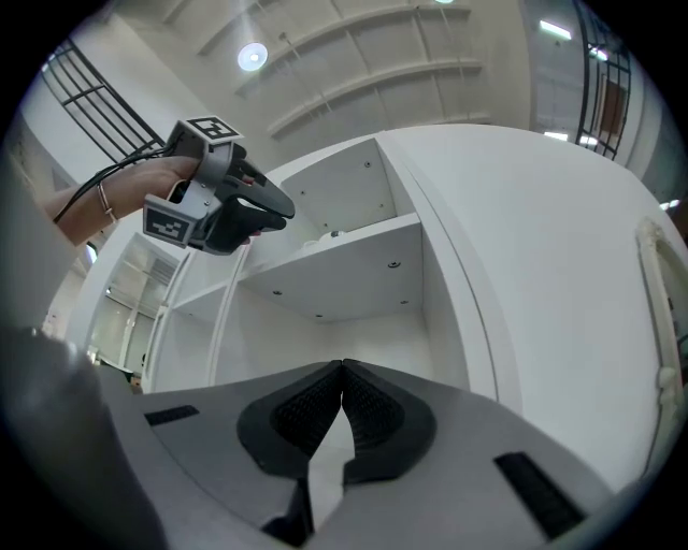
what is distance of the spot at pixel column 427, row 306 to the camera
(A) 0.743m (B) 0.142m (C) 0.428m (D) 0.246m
D
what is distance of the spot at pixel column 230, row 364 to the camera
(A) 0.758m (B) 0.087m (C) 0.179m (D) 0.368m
C
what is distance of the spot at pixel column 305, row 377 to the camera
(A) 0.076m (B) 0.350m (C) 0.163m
A
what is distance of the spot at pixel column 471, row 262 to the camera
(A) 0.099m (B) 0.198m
A
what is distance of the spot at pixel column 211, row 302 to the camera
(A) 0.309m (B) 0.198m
A
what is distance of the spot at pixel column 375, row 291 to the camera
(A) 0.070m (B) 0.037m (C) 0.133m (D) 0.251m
D
